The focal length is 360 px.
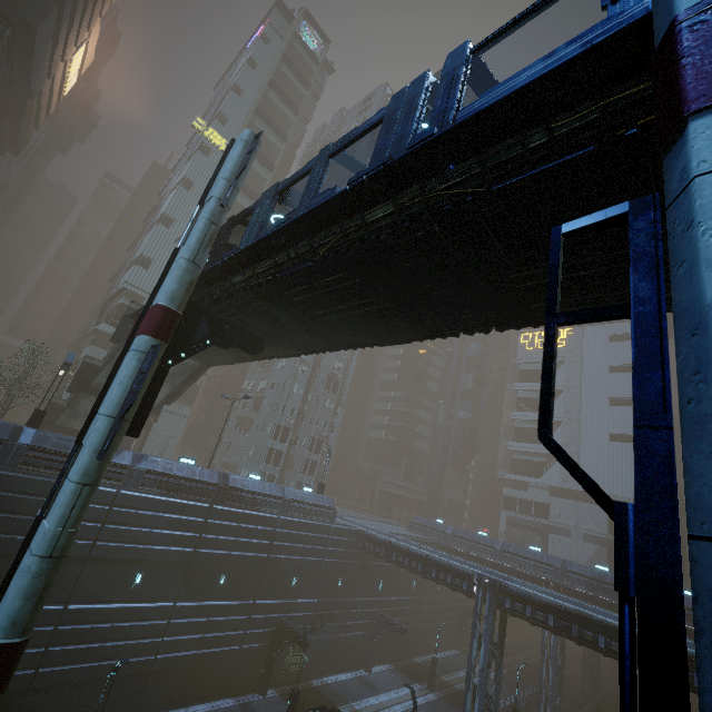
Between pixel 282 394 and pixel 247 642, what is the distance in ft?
85.3

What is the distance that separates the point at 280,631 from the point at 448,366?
57.9m

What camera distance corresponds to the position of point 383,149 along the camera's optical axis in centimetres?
775

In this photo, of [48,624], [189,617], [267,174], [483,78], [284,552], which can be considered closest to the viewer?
[483,78]

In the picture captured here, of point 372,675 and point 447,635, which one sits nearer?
point 372,675

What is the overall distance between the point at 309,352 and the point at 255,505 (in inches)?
726

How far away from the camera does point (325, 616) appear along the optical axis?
31125 millimetres

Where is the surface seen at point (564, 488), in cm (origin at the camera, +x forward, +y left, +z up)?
(5988, -3508, -2236)

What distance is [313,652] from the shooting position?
99.1 ft

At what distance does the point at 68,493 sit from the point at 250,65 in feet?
213

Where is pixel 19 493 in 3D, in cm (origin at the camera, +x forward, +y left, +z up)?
(1830, 1730, -706)

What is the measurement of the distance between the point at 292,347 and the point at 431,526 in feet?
129

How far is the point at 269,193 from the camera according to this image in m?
12.2

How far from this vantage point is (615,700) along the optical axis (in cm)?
4266

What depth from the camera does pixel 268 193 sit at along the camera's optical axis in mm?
12336

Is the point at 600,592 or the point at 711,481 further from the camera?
the point at 600,592

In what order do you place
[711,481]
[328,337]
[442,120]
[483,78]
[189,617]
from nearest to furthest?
1. [711,481]
2. [442,120]
3. [483,78]
4. [328,337]
5. [189,617]

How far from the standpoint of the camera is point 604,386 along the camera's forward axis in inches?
2422

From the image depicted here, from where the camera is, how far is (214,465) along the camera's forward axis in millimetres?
50719

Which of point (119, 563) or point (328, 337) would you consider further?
point (119, 563)

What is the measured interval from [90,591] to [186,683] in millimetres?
9477

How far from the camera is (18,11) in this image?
3030 centimetres

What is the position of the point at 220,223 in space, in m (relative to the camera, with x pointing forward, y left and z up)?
(12.90, 4.90, 4.82)
